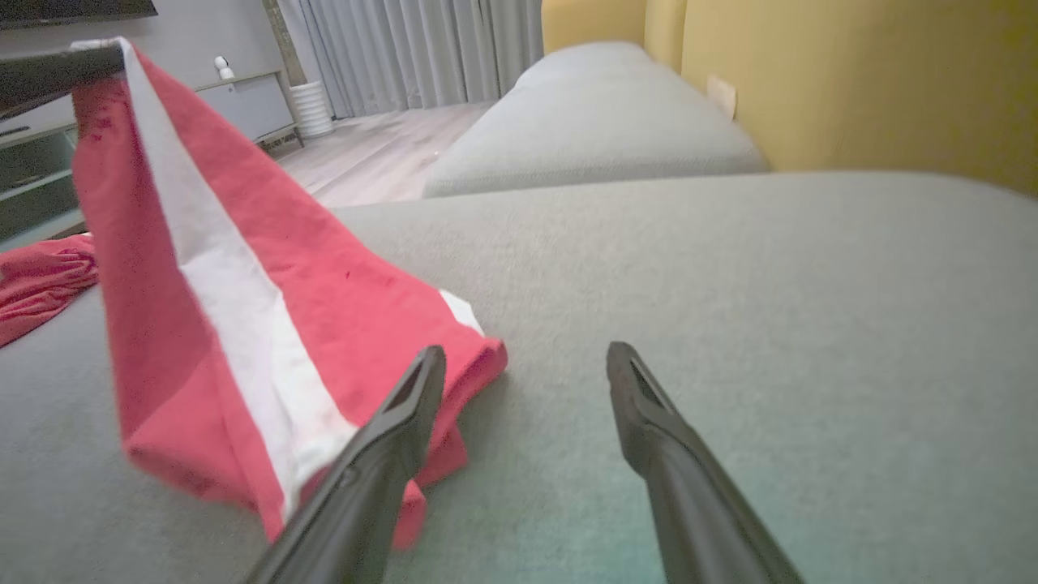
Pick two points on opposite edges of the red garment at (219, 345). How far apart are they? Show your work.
True span ~ 14.7 cm
Edge pixels: (130, 457), (327, 212)
Apparent span = sqrt((327 - 130)**2 + (457 - 212)**2) = 314 px
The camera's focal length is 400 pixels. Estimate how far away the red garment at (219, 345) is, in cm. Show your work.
Distance = focal length * true span / apparent span = 400 * 14.7 / 314 = 18.7 cm
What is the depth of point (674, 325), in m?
0.215
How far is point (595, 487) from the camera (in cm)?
15.8
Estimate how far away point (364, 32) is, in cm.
335.6
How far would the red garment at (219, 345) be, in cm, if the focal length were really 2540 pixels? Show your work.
Distance = focal length * true span / apparent span = 2540 * 14.7 / 314 = 118.9 cm
